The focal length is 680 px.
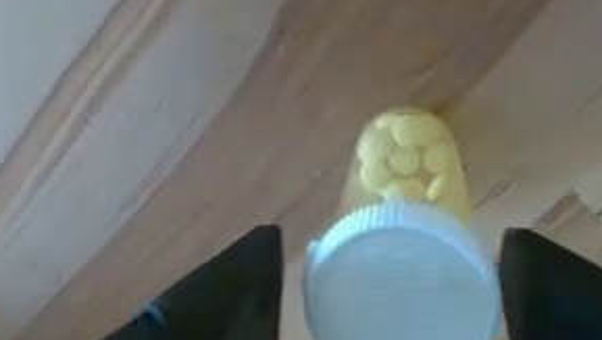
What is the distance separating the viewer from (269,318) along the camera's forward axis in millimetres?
93

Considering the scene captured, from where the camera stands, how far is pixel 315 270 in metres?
0.090

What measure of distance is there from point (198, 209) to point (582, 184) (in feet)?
0.300

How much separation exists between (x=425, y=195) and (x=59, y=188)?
0.317 feet

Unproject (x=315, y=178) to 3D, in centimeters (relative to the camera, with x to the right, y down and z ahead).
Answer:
(0.4, 0.2, 16.1)

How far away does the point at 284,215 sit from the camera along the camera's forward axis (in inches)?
6.54

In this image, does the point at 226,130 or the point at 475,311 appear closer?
the point at 475,311

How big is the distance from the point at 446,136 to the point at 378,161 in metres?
0.016

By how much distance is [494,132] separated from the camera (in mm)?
149

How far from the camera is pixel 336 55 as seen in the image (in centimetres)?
14.9

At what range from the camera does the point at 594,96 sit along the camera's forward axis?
0.142m

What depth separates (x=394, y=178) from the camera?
13.3 cm

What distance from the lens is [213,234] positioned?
172mm

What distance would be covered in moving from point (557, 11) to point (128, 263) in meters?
0.122

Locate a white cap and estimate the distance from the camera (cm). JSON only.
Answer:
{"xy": [323, 309], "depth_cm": 9.1}

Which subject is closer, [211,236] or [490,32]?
[490,32]

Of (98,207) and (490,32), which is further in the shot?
(98,207)

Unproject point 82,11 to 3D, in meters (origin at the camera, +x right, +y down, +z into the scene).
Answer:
(-0.050, -0.036, 0.156)

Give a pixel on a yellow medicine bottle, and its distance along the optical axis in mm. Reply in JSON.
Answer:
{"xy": [403, 159], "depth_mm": 135}
